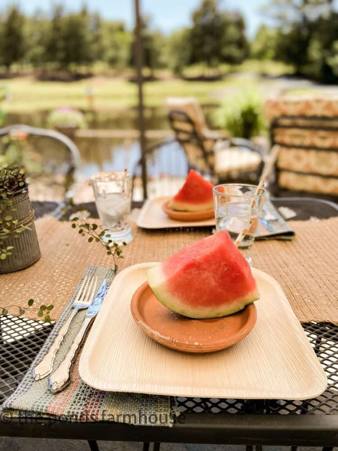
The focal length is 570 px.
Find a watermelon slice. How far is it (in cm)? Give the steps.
Position in the image: (205, 279)
Endpoints: (149, 283), (252, 275)
Size in the image = √((252 − 149)² + (283 − 275)²) = 103 px
Actual size ≈ 11.5 cm
Depth = focal length × actual size / size in the image = 570 × 11.5 / 103 = 63.6 cm
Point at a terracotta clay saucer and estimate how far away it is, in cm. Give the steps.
Position in the image: (188, 327)
Endpoints: (131, 313), (246, 335)
Size in the image = √((246 − 131)² + (335 − 313)²) = 117 px
Actual size ≈ 12.4 cm
Depth = focal length × actual size / size in the image = 570 × 12.4 / 117 = 60.4 cm
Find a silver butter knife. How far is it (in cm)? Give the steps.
Position in the image: (70, 357)
Endpoints: (52, 391), (107, 280)
Size in the image = √((107 − 52)² + (391 − 280)²) = 124 px
Actual size ≈ 13.0 cm
Depth = focal length × actual size / size in the image = 570 × 13.0 / 124 = 59.8 cm
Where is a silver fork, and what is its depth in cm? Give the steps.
Position in the image: (77, 306)
Endpoints: (35, 380), (95, 277)
Size in the image = √((95 − 35)² + (380 − 277)²) = 119 px
Actual size ≈ 13.6 cm
Depth = focal length × actual size / size in the image = 570 × 13.6 / 119 = 65.1 cm
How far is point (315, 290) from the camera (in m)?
0.74
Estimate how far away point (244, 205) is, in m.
0.80
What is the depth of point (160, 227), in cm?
93.3
